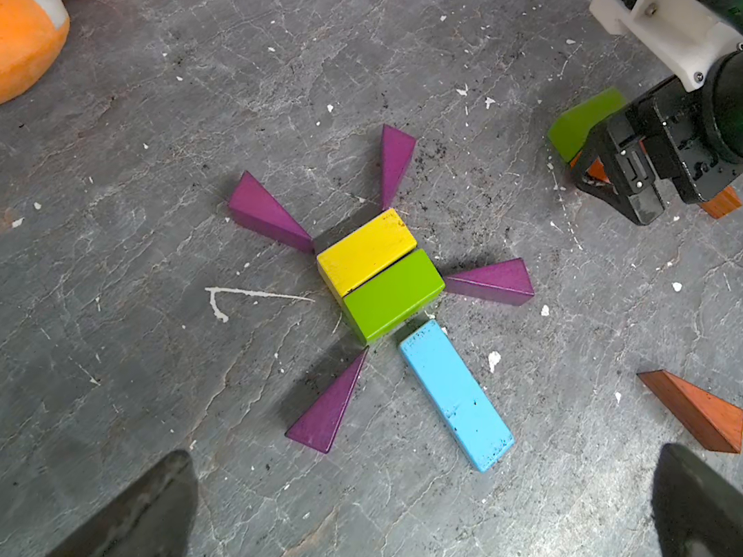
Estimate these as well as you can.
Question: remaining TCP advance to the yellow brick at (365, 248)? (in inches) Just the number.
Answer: 7.6

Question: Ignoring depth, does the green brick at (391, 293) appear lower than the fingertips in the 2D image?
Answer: no

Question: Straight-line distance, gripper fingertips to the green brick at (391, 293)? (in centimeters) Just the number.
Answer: 19.3

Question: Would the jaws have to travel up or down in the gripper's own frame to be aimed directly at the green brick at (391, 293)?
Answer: down

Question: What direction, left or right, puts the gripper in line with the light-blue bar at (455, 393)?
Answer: right

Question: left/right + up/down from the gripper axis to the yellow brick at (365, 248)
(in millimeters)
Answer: left 37, then down 61

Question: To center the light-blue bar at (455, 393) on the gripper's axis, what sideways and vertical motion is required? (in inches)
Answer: right 0.8, then down 5.2

